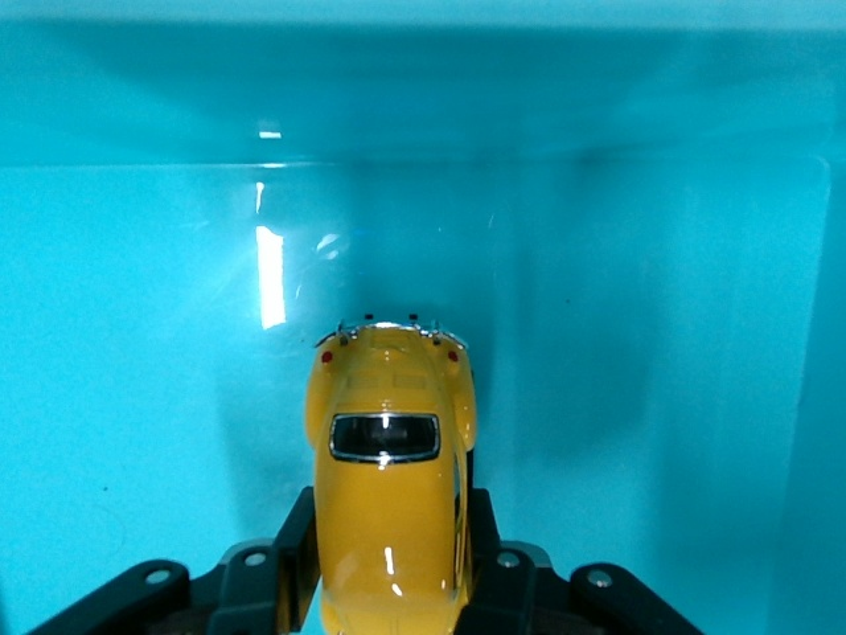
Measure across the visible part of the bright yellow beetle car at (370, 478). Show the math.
Actual size ≈ 3.8 cm
Endpoints: (315, 478), (467, 478)
Size in the image = 467 - 315 = 152 px
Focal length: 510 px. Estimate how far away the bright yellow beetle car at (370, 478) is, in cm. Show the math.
Distance = focal length · actual size / size in the image = 510 · 3.8 / 152 = 12.8 cm
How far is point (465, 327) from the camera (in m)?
0.170
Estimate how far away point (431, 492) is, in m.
0.118
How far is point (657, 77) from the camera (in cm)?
9.6
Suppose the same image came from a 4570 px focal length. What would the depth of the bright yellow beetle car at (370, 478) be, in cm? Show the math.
Distance = focal length · actual size / size in the image = 4570 · 3.8 / 152 = 114.2 cm
